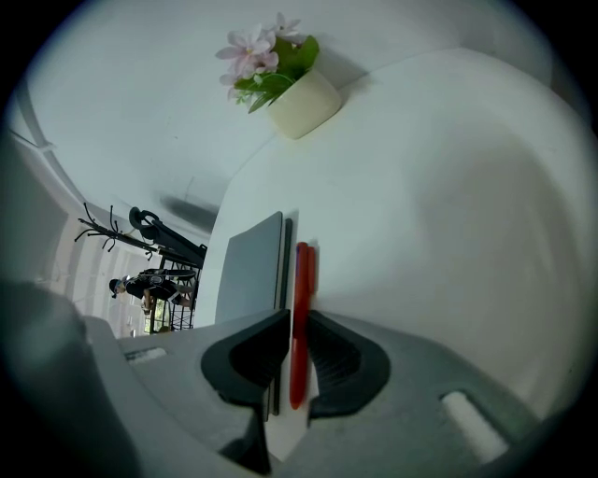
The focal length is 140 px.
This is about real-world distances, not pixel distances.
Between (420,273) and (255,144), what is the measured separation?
1.640ft

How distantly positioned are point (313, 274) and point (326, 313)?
0.112 ft

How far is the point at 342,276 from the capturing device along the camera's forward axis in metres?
0.10

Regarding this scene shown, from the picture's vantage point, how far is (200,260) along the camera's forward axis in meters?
0.76

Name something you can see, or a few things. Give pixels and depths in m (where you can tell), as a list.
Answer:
- grey notebook (250, 271): 0.161 m
- red pen (300, 308): 0.112 m
- flower pot (302, 105)

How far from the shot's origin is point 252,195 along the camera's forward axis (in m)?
0.29

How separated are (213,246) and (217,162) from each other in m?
0.33

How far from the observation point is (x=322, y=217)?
13.5 centimetres

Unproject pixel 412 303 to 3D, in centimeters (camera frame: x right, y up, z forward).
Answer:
(6.6, -3.8, 6.5)

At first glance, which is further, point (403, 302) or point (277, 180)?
point (277, 180)

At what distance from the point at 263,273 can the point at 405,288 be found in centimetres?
12.7

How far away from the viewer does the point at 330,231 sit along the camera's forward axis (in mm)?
124

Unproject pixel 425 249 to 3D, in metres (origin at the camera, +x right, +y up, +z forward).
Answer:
(0.077, -0.007, 0.069)

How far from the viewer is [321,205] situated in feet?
0.46

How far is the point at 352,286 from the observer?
9.4 centimetres

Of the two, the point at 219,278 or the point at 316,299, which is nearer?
the point at 316,299

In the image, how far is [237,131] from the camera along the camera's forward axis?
34.5 cm
